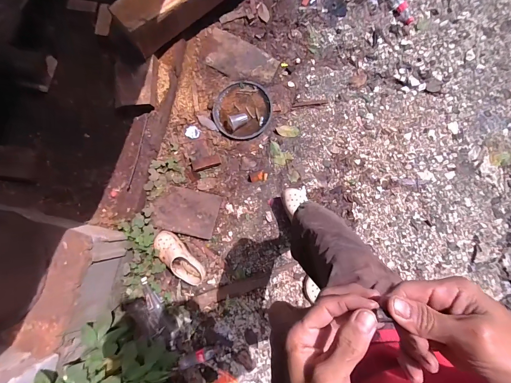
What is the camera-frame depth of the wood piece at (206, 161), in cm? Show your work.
Opposite edges: (191, 166), (220, 158)
Physical span across the view: about 15.0 cm
Span in the image = sqrt((220 - 191)^2 + (166 - 158)^2) = 30 px
Focal length: about 270 px
Distance = focal length * physical span / span in the image = 270 * 15.0 / 30 = 135.0 cm
